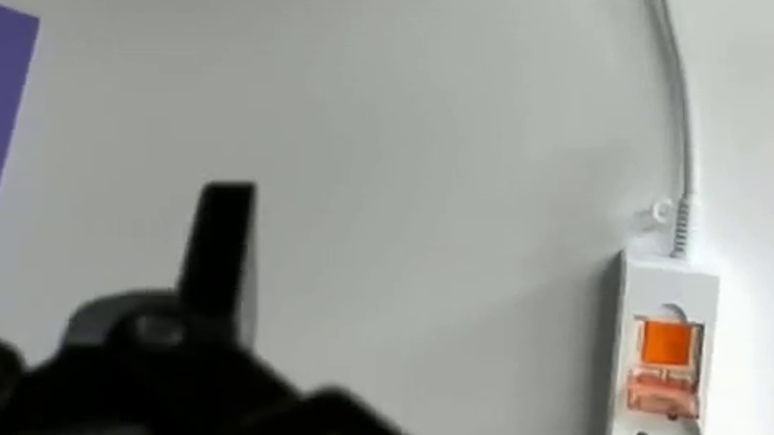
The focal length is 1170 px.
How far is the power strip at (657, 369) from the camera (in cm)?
56.1
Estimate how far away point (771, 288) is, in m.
0.589
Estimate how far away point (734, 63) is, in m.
0.587
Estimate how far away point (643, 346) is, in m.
0.571
